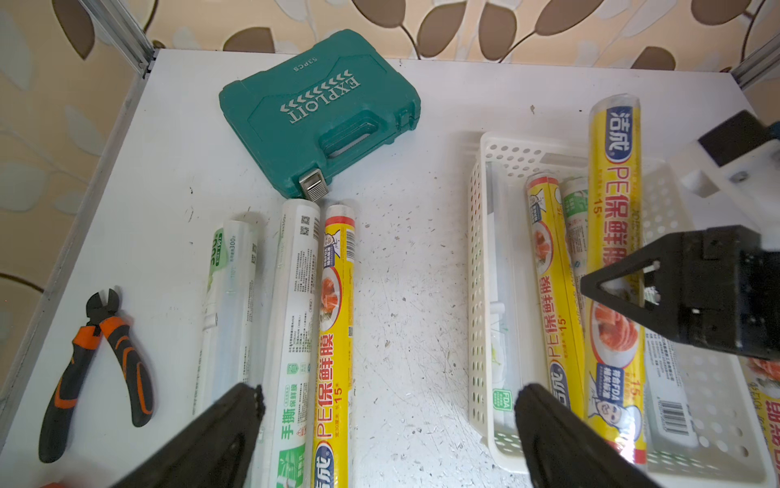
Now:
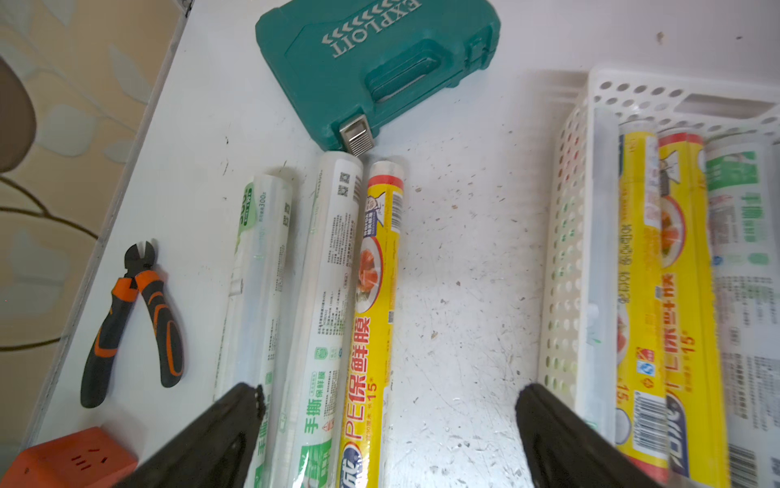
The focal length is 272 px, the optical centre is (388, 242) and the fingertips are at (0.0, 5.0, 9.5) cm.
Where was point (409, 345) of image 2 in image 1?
[367, 355]
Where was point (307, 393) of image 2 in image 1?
[282, 404]
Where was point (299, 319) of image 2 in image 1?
[271, 341]
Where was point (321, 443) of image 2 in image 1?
[297, 447]
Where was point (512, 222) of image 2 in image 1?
[442, 247]
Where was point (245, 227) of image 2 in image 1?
[217, 267]
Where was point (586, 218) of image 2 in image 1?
[484, 242]
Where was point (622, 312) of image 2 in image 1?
[520, 307]
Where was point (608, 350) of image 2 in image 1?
[512, 335]
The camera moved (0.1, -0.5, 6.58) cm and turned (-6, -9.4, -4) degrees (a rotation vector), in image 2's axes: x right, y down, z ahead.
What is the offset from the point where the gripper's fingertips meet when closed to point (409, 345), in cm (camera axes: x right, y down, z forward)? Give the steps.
Same point in image 1: (367, 355)
Lens distortion: small, but non-square pixels can throw off triangulation
Depth by eye ≈ 27.4 cm
Right of the camera ≈ 2.1 cm
Down from the camera ≈ 9.7 cm
Offset = (right, down, depth) − fingertips = (2.1, 9.7, 27.4) − (0.0, 5.0, 9.5) = (2.1, 4.7, 17.9) cm
Would closing now pinch that exact spot? no
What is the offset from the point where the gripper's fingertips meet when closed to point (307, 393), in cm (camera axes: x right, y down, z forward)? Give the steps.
Same point in image 1: (282, 404)
Lens distortion: small
Corrected for the turn = (282, 404) rotated by (6, 9.4, 4) degrees = (326, 355)
Disparity in y = 355 − 393 = -38 px
Pixels from centre = 355 − 242 = 113 px
Depth = (focal length × move down − pixels from centre × move ahead) ÷ disparity = (272 × (-0.5) − 113 × 6.58) ÷ (-38) = (-136 − 743.54) ÷ (-38) = -879.54 ÷ (-38) = 23.1 cm
Right of the camera ≈ -6.9 cm
Down from the camera ≈ 11.9 cm
Offset = (right, down, depth) − fingertips = (-6.9, 11.9, 23.1) − (0.0, 5.0, 9.5) = (-6.9, 6.9, 13.6) cm
Would closing now pinch that exact spot? no
